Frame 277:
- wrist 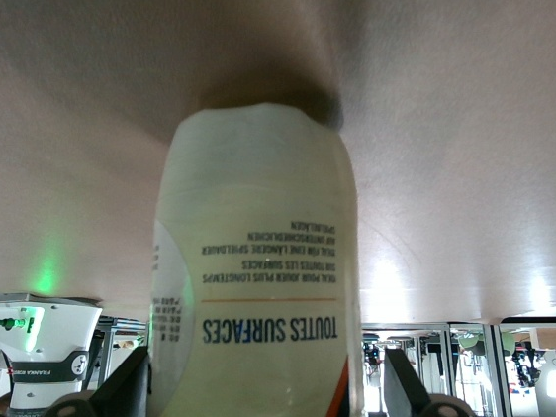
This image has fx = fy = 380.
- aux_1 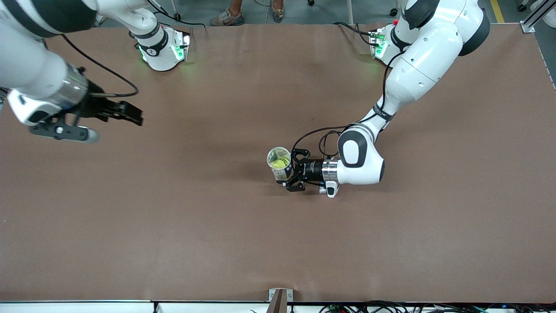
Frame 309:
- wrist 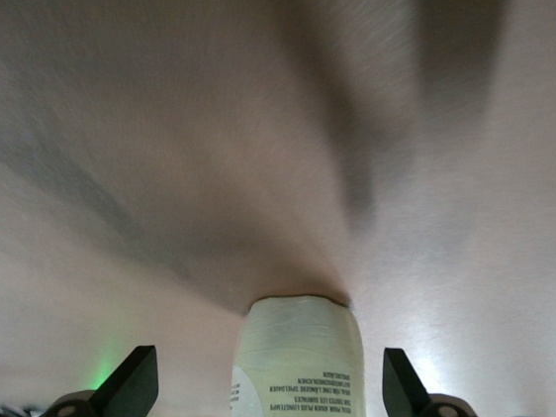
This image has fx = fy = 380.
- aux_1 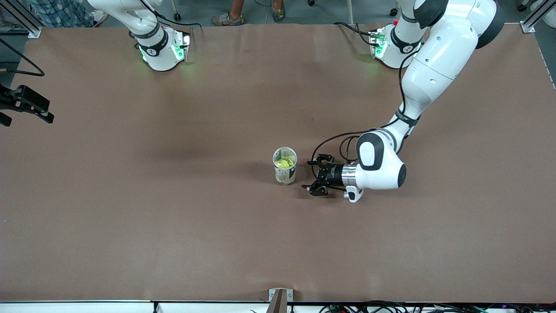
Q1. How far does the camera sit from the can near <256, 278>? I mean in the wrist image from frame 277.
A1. 10.9 centimetres

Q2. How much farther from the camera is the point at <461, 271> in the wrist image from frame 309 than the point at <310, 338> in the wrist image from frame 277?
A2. 7.1 centimetres

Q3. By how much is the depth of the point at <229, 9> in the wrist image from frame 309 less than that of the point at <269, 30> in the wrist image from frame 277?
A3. 2.3 centimetres

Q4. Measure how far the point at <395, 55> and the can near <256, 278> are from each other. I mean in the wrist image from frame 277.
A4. 7.7 centimetres

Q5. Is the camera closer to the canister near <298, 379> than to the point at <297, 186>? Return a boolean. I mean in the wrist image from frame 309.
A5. false

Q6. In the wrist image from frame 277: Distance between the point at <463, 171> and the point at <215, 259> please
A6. 13.3 centimetres

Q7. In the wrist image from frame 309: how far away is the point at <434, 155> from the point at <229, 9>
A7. 7.1 centimetres

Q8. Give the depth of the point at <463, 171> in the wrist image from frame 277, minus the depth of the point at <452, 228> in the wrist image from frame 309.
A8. 3.4 centimetres

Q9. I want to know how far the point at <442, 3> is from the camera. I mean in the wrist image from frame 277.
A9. 9.5 centimetres

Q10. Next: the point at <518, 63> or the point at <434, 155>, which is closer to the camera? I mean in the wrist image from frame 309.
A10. the point at <518, 63>

